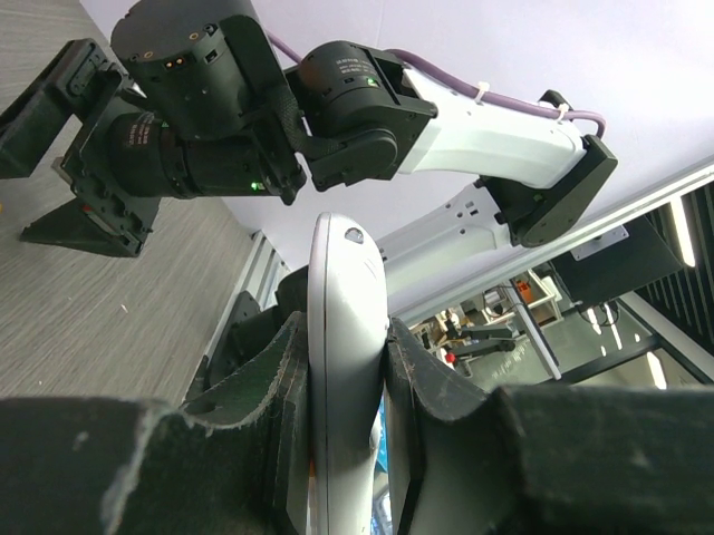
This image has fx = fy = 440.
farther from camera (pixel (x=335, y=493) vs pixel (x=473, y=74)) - pixel (x=473, y=74)
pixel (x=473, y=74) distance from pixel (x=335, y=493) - 27.9 in
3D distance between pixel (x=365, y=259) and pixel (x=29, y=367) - 11.3 in
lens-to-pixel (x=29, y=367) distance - 11.2 in
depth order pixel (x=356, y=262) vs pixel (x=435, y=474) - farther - pixel (x=356, y=262)
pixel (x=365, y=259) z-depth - 4.3 in
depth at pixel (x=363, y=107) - 9.7 in
